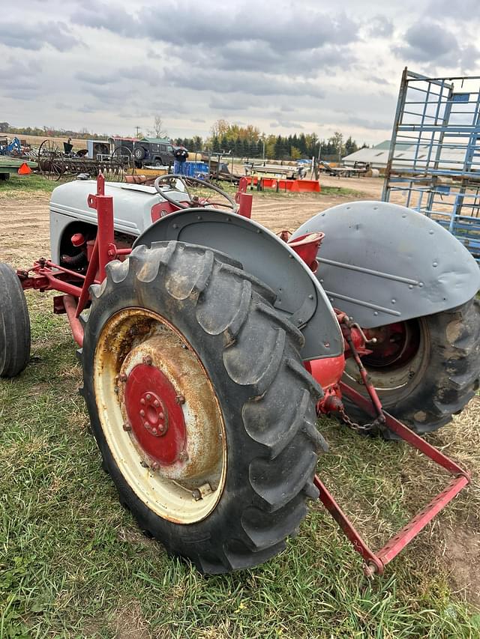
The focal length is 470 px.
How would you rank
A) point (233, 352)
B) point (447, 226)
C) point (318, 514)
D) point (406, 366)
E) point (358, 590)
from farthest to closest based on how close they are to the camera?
1. point (447, 226)
2. point (406, 366)
3. point (318, 514)
4. point (358, 590)
5. point (233, 352)

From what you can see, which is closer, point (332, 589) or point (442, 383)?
point (332, 589)

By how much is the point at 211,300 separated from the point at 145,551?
1.18 metres

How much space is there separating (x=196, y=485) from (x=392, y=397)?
49.8 inches

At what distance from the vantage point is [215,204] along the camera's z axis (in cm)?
311

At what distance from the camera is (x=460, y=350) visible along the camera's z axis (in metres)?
2.29

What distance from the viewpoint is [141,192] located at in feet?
10.8

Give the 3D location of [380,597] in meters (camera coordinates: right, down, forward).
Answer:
(0.56, 1.10, 1.85)

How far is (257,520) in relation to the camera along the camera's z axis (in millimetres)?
1491

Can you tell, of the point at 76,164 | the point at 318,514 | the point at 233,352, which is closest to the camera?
the point at 233,352

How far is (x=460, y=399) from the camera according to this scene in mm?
2389

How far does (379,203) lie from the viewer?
2389mm

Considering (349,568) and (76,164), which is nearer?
(349,568)

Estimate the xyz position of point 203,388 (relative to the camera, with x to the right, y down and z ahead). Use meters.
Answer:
(-0.14, 0.26, 1.75)

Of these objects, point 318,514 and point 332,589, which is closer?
point 332,589

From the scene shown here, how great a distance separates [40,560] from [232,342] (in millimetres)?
1275

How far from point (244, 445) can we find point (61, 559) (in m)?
1.06

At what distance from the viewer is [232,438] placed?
1.45 metres

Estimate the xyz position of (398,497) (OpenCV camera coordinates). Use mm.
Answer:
(820, 919, 2410)

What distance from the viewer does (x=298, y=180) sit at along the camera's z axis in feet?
71.4

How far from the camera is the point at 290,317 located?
177cm

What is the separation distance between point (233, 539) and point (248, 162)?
114 ft

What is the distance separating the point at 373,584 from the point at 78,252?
10.3 ft
